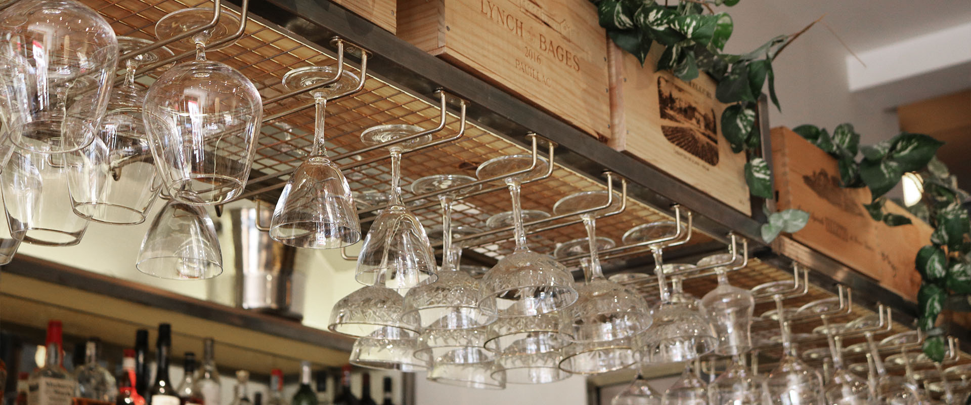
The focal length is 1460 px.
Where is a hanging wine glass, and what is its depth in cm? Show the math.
Location: (201, 116)
Endpoints: (193, 9), (209, 203)
Span in pixels = sqrt((209 - 193)**2 + (203 - 9)**2) = 195 px
True span ~ 18.7 cm
Depth = focal length * true span / span in pixels = 1460 * 18.7 / 195 = 140.0 cm
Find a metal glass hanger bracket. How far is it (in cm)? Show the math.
Location: (557, 216)
Endpoints: (432, 246), (626, 193)
Span in pixels = sqrt((626 - 432)**2 + (246 - 193)**2) = 201 px
True span ~ 27.0 cm
Depth = focal length * true span / span in pixels = 1460 * 27.0 / 201 = 196.1 cm
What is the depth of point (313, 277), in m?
2.879
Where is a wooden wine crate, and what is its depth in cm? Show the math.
Location: (845, 216)
Endpoints: (771, 141), (919, 285)
Span in pixels = sqrt((919 - 771)**2 + (285 - 141)**2) = 206 px
True span ~ 37.4 cm
Depth = focal length * true span / span in pixels = 1460 * 37.4 / 206 = 265.1 cm
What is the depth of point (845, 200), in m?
2.694
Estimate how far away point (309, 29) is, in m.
1.575
